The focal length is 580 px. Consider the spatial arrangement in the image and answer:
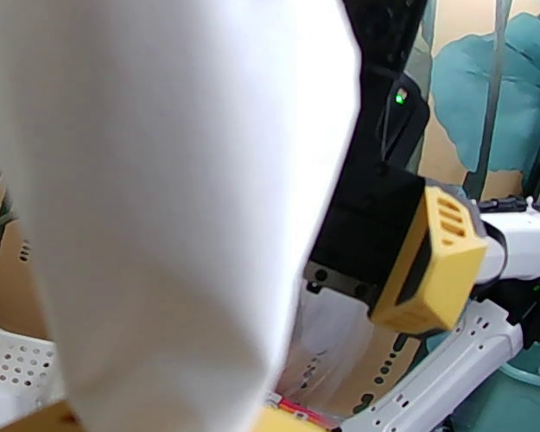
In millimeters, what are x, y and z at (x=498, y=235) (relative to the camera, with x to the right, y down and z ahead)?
(184, 22, 432)

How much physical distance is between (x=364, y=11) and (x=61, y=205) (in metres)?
0.212

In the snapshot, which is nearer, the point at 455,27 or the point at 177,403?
the point at 177,403

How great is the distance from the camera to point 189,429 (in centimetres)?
5.9

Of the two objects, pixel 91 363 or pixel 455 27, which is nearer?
pixel 91 363

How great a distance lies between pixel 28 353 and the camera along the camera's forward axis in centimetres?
59.2

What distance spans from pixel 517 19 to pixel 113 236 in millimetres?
815

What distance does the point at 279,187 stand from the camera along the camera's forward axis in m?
0.051

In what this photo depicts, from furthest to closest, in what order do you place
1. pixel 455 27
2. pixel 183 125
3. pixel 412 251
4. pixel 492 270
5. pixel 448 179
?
pixel 448 179 > pixel 455 27 > pixel 492 270 > pixel 412 251 > pixel 183 125

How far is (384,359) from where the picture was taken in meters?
0.846

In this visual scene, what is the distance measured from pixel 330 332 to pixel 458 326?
1.090 ft

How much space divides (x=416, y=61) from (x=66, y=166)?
2.440 feet

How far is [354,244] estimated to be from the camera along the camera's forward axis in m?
0.258

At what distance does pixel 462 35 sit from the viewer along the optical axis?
0.727 m

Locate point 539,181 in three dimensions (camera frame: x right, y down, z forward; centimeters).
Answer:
(39.7, -3.2, 76.4)

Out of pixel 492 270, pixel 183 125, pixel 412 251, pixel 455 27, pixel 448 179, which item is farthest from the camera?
pixel 448 179

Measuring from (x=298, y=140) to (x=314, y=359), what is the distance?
0.817m

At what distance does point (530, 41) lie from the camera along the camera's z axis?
28.84 inches

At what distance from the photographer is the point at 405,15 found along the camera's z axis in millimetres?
232

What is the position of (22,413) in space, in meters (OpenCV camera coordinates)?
(-0.264, 0.233, 0.579)

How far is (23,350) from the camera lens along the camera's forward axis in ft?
1.932
